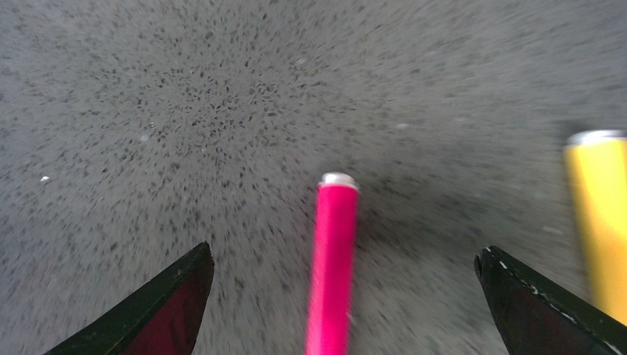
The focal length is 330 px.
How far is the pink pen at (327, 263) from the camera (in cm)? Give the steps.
Real span ≈ 1.6 cm
Endpoints: (312, 262), (352, 266)
Span in the image = √((352 − 312)² + (266 − 262)²) = 40 px
Depth = focal length × real span ÷ span in the image = 330 × 1.6 ÷ 40 = 13.2 cm
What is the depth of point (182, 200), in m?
0.156
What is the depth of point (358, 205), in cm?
13.9
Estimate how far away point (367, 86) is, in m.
0.152
